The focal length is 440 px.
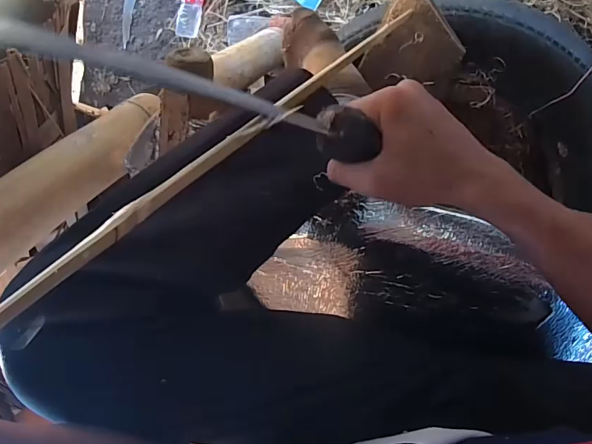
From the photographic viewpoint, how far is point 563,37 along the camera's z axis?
1.457 ft

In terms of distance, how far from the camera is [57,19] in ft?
1.551

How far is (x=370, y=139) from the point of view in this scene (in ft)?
0.910

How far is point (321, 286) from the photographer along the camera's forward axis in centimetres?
54.6

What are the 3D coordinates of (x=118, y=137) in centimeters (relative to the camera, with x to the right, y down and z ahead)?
(-21.2, -9.7, 48.2)

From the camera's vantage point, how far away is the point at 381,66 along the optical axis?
0.511m

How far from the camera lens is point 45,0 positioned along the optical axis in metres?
0.563

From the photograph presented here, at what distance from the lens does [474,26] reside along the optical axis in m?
0.490

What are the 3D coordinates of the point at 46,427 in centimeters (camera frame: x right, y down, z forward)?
(-16.9, 13.9, 23.4)

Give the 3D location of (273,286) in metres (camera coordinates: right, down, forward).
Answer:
(-0.031, 0.086, 0.581)

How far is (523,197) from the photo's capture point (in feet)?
0.872

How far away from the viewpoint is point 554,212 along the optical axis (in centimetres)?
25.9
